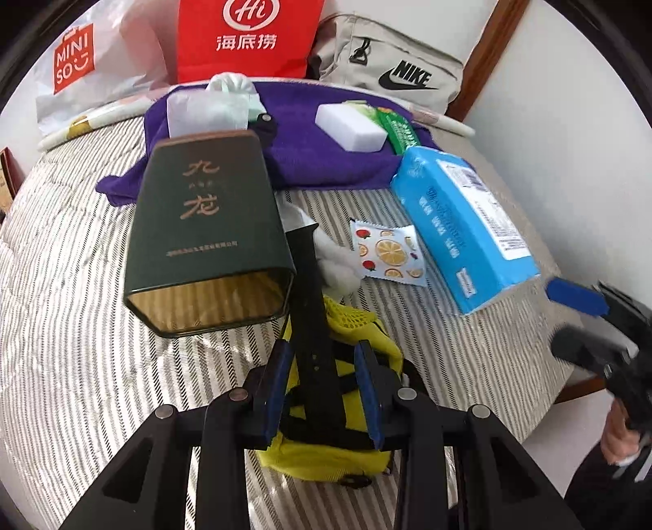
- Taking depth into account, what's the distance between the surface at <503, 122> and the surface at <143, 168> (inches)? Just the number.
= 30.8
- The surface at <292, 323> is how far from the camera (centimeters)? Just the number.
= 13.9
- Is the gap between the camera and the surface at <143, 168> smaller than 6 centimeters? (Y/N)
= N.
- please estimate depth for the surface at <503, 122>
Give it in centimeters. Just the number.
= 43.9
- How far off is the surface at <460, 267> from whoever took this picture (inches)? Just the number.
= 7.2
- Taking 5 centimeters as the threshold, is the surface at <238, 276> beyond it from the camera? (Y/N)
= Y.
